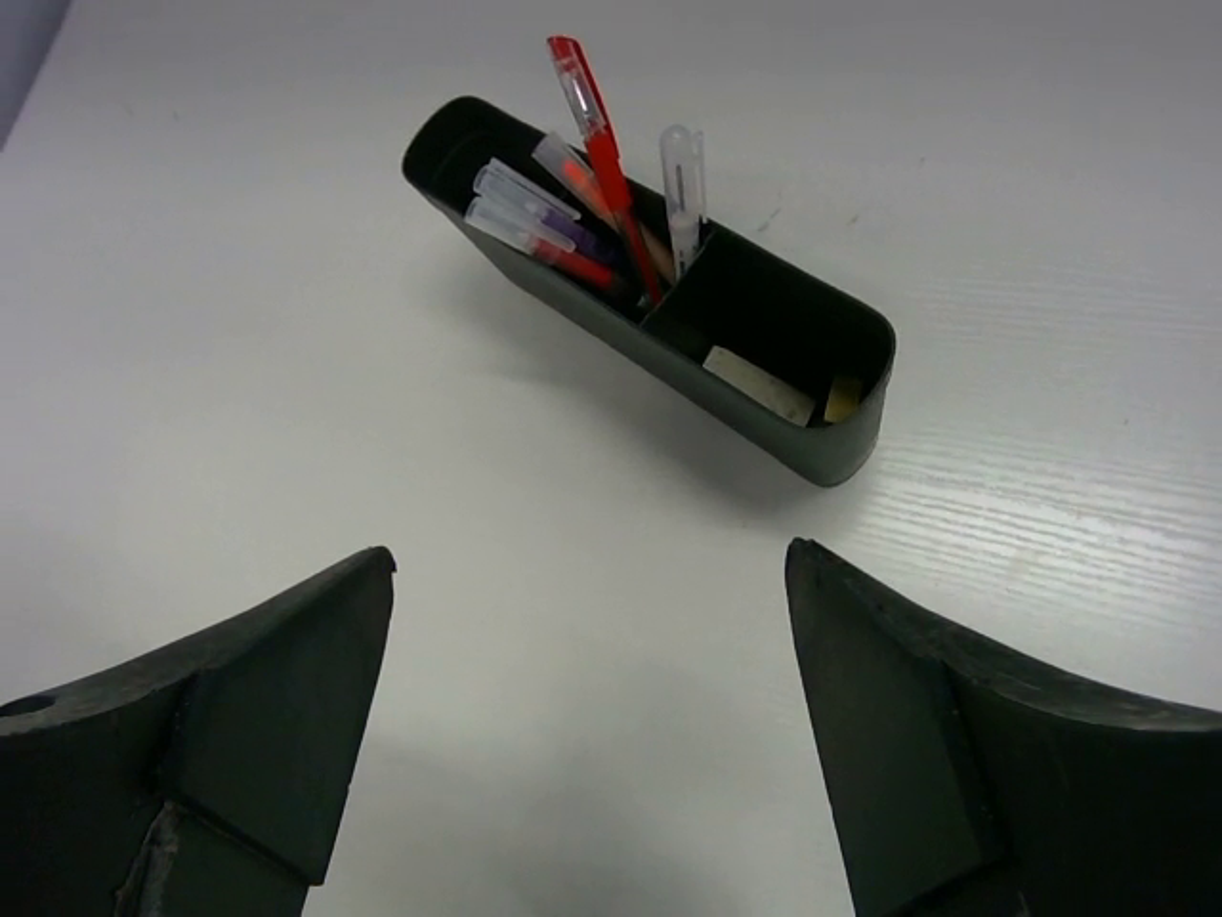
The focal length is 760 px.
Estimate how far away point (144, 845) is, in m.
0.072
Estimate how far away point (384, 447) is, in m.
0.425
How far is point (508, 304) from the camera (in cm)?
42.6
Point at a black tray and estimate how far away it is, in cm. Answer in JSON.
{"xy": [745, 300], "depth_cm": 31.9}
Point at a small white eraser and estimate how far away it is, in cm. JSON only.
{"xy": [778, 392], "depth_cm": 34.2}
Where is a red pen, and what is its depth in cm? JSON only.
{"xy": [569, 62], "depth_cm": 27.7}
